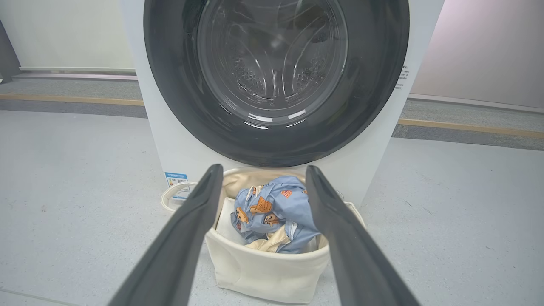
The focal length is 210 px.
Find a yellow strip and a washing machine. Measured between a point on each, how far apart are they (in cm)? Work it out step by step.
Yellow strip: at (414, 122), depth: about 118.8 cm
Washing machine: at (276, 77), depth: about 48.5 cm
Gap across the image: about 80.7 cm
Depth gap = 118.8 - 48.5 = 70.3 cm
Distance = sqrt(gap across the image^2 + depth gap^2) = sqrt(80.7^2 + 70.3^2) = 107.0 cm
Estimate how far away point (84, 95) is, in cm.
128.0
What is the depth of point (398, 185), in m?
0.875
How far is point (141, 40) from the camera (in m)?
0.439
